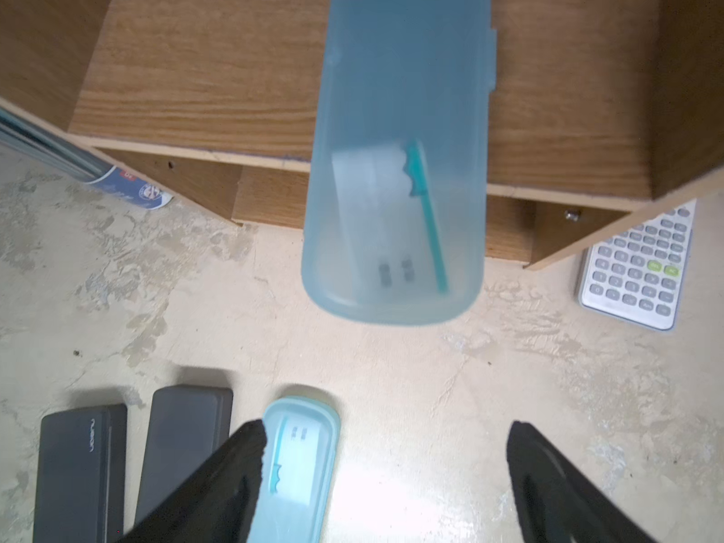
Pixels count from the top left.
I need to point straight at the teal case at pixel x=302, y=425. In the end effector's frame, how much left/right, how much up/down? Left 8.0 cm / down 16.0 cm
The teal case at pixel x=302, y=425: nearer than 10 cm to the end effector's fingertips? No
